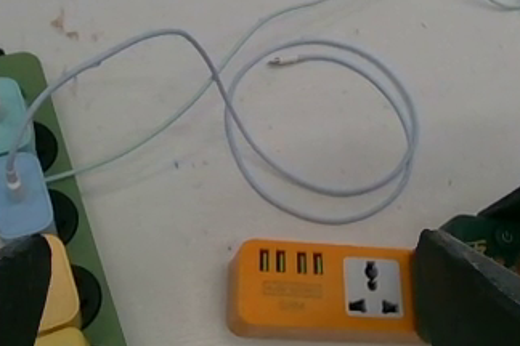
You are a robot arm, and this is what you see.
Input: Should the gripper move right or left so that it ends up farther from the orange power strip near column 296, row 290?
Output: Left.
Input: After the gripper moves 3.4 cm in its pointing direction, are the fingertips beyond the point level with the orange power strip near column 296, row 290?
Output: No.
